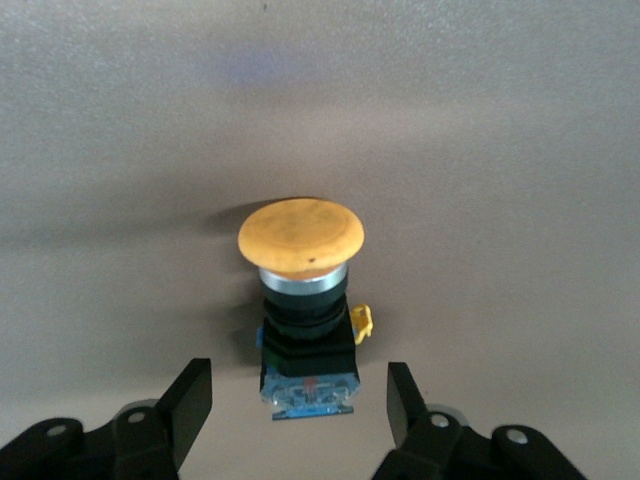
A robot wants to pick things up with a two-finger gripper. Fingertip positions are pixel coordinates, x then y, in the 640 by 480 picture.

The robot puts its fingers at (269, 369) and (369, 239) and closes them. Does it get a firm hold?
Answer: No

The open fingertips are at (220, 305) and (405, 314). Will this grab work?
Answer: Yes

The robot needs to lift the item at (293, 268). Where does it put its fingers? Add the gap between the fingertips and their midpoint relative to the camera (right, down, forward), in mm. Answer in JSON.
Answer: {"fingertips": [[232, 306], [396, 297]], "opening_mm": 61, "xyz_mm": [-3, 21, 144]}

